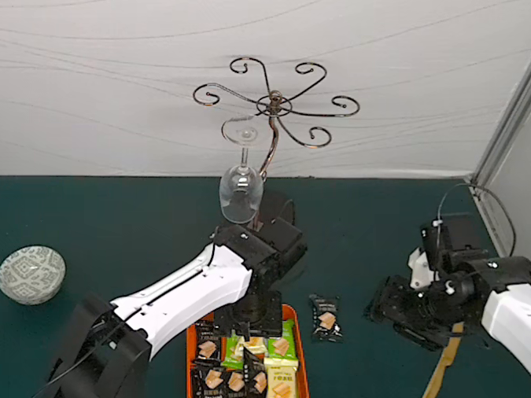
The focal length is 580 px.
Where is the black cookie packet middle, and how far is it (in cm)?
(248, 383), 90.3 cm
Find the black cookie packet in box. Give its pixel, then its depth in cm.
(209, 381), 90.7 cm
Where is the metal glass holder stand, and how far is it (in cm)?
(265, 237), 78.9 cm
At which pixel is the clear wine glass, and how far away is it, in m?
(239, 193), 0.914 m
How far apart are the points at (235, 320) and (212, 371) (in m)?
0.130
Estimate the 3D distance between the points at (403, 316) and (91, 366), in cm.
42.8
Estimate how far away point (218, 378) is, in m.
0.915
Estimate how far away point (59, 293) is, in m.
1.023
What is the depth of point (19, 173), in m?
1.253
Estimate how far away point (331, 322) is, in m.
1.002
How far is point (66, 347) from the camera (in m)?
0.598
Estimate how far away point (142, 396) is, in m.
0.601
